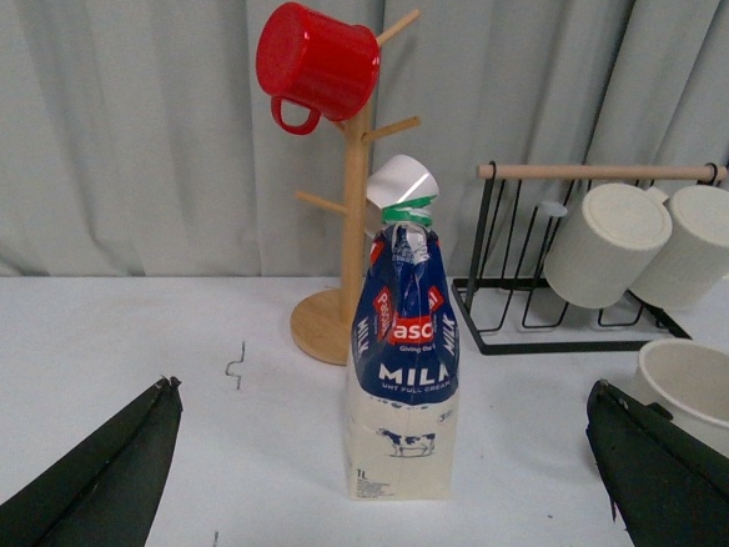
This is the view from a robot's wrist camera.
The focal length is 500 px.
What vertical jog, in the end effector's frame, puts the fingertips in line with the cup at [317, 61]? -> 2.7 centimetres up.
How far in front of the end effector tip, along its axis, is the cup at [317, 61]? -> 29.6 centimetres.
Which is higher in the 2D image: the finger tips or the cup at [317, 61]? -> The cup at [317, 61].
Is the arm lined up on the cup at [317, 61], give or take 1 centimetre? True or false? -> False.
